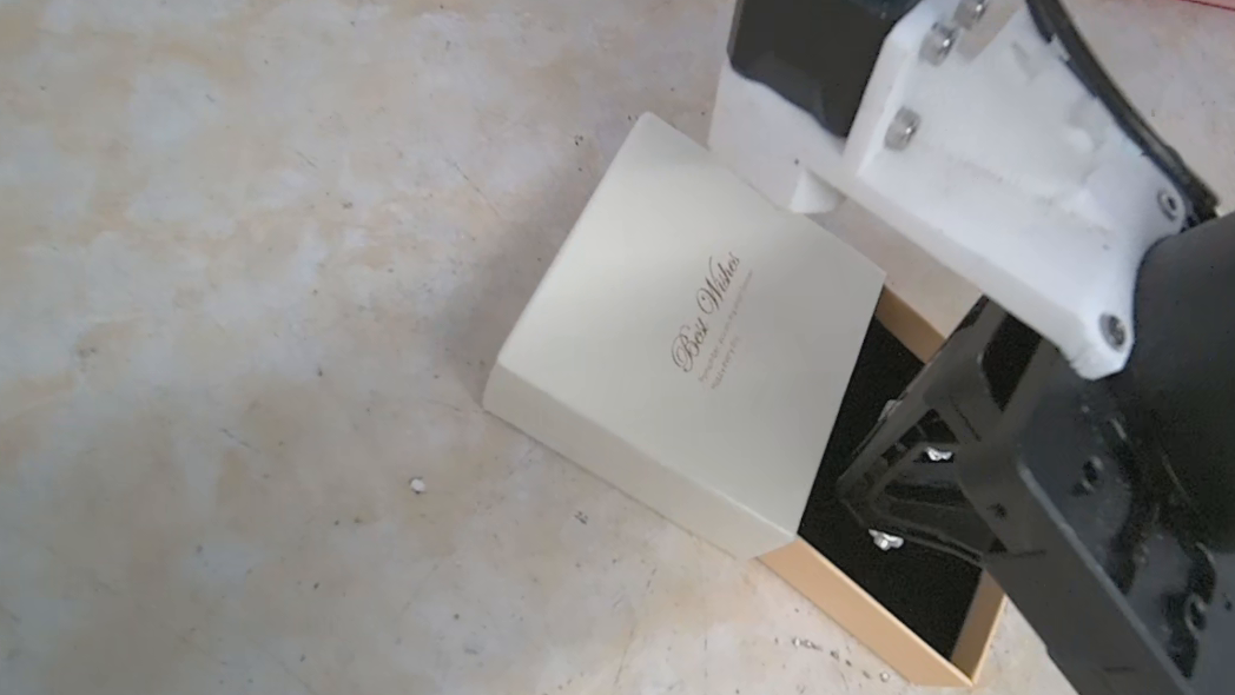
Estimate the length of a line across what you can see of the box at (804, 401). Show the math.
Physical size ≈ 9.3 cm
Edge pixels: (714, 542), (883, 278)
Size in pixels = √((883 − 714)² + (542 − 278)²) = 313 px
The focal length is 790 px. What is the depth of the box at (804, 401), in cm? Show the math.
Distance from the camera = focal length × physical size ÷ size in pixels = 790 × 9.3 ÷ 313 = 23.5 cm
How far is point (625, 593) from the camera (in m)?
0.227
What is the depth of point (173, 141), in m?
0.219
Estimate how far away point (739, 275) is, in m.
0.231
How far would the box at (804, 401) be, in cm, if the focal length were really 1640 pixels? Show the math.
Distance from the camera = focal length × physical size ÷ size in pixels = 1640 × 9.3 ÷ 313 = 48.7 cm
